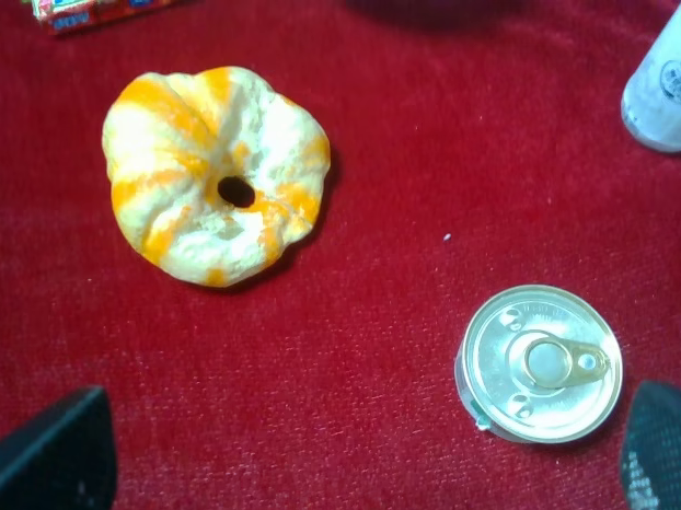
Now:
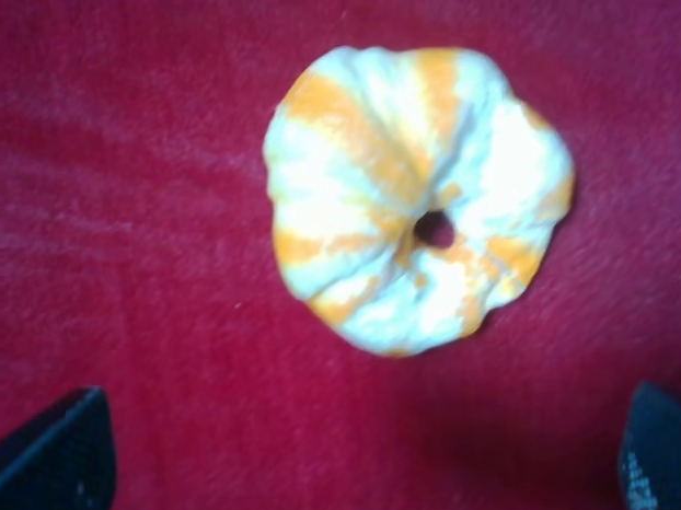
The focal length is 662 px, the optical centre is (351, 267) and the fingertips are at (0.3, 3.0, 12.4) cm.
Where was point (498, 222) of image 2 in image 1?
[279, 170]
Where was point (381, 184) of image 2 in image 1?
[182, 132]
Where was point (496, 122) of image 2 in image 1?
[264, 103]
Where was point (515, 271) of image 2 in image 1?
[301, 211]
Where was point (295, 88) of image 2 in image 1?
[119, 95]
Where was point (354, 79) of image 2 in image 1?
[158, 78]
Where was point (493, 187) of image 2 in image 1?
[270, 145]
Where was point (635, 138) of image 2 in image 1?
[372, 128]
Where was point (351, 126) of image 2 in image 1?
[156, 97]
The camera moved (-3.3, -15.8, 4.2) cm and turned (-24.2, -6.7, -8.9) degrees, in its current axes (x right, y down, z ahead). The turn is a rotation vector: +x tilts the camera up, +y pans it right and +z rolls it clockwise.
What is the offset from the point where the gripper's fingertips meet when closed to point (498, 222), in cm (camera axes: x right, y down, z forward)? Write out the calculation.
Same point in image 1: (279, 170)
Lens distortion: small
Corrected for the turn = (279, 170) rotated by (24.2, 6.7, 8.9) degrees = (395, -159)
Parallax in y = -159 - 222 = -381 px
Pixels from centre = -159 - 267 = -426 px
Depth = (focal length * move down - pixels from centre * move ahead) / parallax = (662 * (-15.8) - (-426) * 4.2) / (-381) = (-10459.6 - (-1789.2)) / (-381) = -8670.4 / (-381) = 22.8 cm
Right of the camera = (x - centre x) * depth / focal length = (498 - 351) * 22.8 / 662 = 5.1 cm
Down from the camera = (y - centre y) * depth / focal length = (222 - 267) * 22.8 / 662 = -1.5 cm
Offset = (right, down, depth) - fingertips = (5.1, -1.5, 22.8) - (0.3, 3.0, 12.4) = (4.8, -4.5, 10.4) cm
Between the fingers? no
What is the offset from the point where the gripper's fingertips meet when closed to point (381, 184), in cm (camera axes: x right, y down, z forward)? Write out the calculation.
Same point in image 1: (182, 132)
Lens distortion: small
Corrected for the turn = (182, 132) rotated by (24.2, 6.7, 8.9) degrees = (288, -226)
Parallax in y = -226 - 184 = -410 px
Pixels from centre = -226 - 267 = -493 px
Depth = (focal length * move down - pixels from centre * move ahead) / parallax = (662 * (-15.8) - (-493) * 4.2) / (-410) = (-10459.6 - (-2070.6)) / (-410) = -8389 / (-410) = 20.5 cm
Right of the camera = (x - centre x) * depth / focal length = (381 - 351) * 20.5 / 662 = 0.9 cm
Down from the camera = (y - centre y) * depth / focal length = (184 - 267) * 20.5 / 662 = -2.6 cm
Offset = (right, down, depth) - fingertips = (0.9, -2.6, 20.5) - (0.3, 3.0, 12.4) = (0.6, -5.6, 8.1) cm
Between the fingers? no
